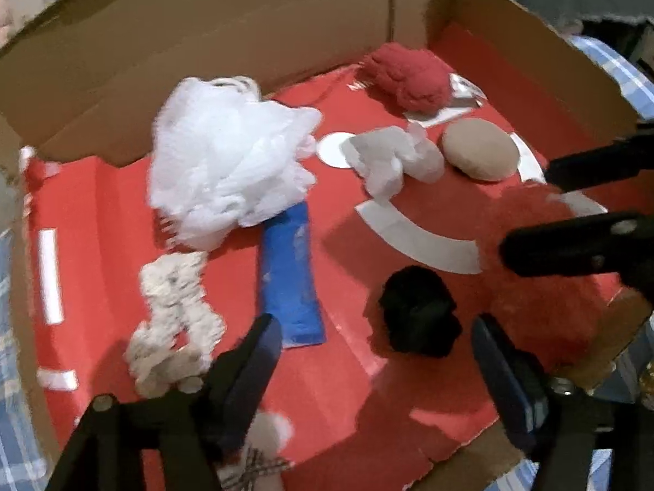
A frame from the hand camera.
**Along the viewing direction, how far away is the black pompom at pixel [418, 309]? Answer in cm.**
14 cm or so.

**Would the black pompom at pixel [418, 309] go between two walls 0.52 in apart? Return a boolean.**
false

